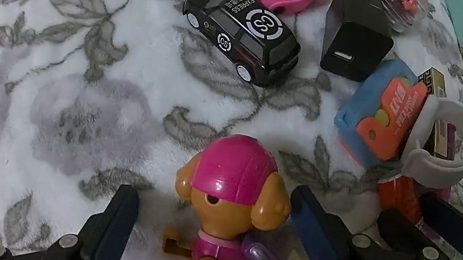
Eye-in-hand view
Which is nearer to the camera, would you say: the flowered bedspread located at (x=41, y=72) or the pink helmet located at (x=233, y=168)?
The pink helmet is the nearer one.
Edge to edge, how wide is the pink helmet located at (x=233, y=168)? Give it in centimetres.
roughly 2.6 centimetres
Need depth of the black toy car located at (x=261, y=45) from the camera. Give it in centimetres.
The camera is 11.8 centimetres from the black toy car located at (x=261, y=45).
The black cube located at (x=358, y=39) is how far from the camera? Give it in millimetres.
Estimated at 115 millimetres.
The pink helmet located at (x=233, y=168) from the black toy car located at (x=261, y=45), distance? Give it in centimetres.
The distance is about 6.0 centimetres.
